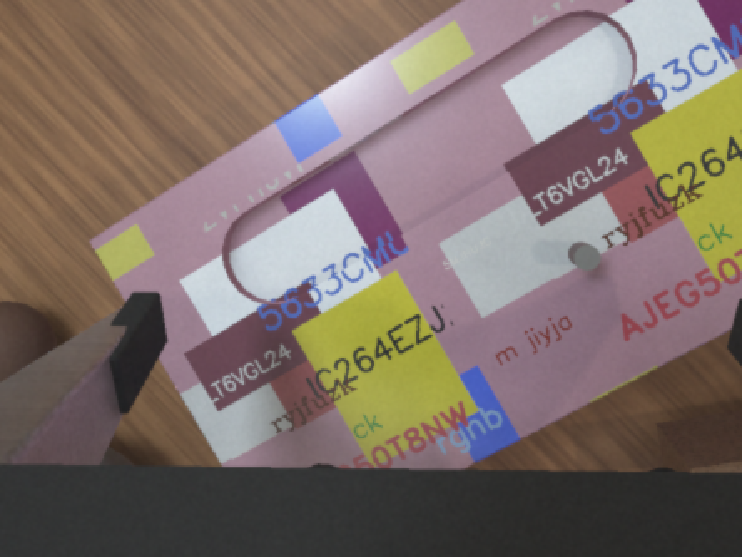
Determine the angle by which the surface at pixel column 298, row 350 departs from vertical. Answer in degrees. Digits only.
90
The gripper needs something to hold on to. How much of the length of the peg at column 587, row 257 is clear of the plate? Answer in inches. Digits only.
0.4
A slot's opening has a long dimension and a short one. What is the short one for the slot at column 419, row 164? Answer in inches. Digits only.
1.0
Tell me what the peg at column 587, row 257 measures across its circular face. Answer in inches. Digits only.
0.2
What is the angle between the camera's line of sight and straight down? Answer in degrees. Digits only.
11
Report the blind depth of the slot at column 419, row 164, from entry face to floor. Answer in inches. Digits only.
0.2
